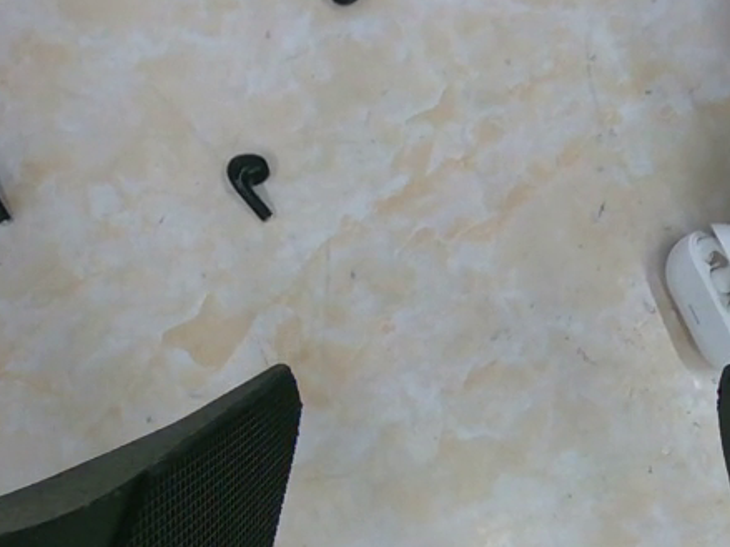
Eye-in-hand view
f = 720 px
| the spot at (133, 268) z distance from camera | 35.4cm. |
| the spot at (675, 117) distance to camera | 33.6cm. |
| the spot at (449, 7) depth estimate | 35.6cm. |
